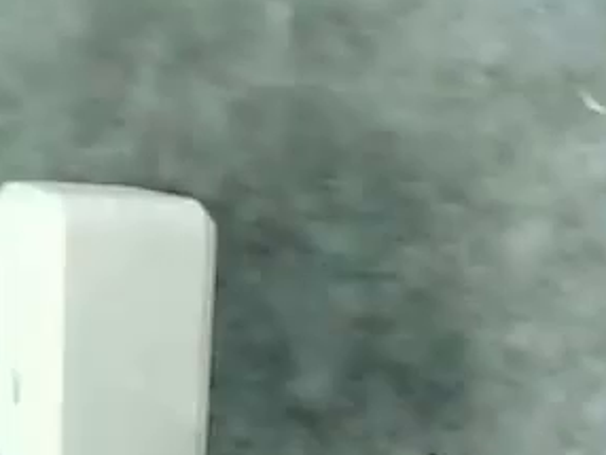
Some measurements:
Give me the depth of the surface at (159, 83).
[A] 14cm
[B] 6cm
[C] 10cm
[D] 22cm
[A] 14cm
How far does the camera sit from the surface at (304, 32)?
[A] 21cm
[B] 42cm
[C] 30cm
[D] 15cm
[D] 15cm
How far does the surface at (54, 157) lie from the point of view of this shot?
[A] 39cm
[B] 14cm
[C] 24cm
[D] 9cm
[B] 14cm
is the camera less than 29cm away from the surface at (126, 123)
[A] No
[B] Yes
[B] Yes
